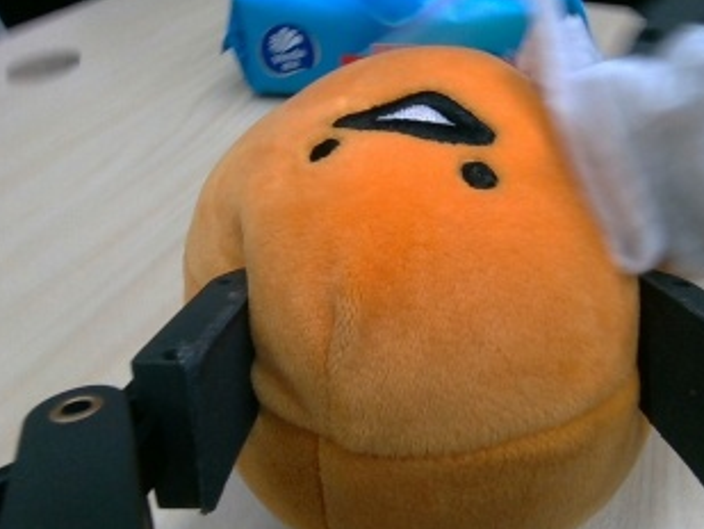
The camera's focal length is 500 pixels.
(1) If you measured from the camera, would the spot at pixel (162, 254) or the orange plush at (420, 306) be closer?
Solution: The orange plush at (420, 306) is the nearer one.
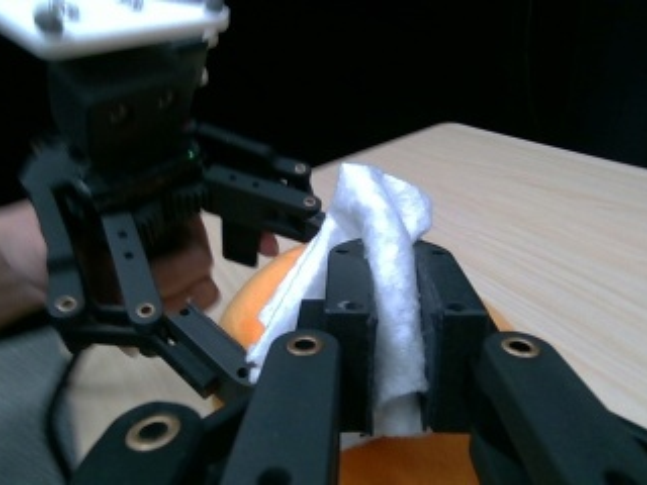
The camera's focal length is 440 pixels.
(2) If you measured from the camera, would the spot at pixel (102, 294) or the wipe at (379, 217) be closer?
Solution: The wipe at (379, 217) is the nearer one.
